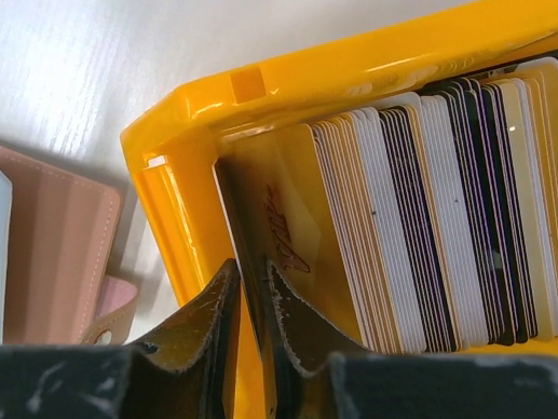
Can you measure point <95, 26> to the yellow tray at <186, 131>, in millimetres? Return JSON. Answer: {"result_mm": 93}
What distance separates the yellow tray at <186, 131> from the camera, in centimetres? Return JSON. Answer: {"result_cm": 11.4}
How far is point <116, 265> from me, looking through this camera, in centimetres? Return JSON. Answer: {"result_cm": 19.1}
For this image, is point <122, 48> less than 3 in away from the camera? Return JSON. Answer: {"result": false}
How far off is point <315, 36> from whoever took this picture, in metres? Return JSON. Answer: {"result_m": 0.165}
